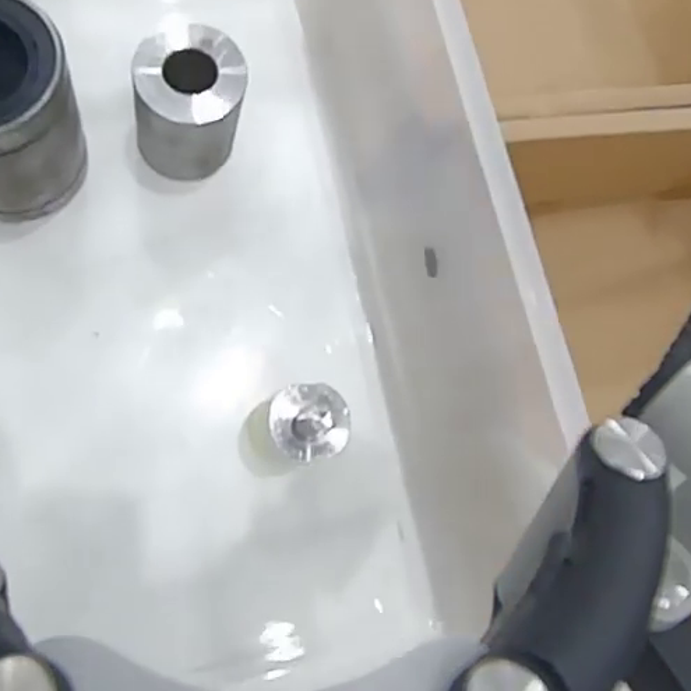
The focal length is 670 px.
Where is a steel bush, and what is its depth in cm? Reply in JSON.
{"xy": [187, 101], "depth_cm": 21.9}
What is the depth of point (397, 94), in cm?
22.0
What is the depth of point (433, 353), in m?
0.218
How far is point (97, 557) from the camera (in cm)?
22.4
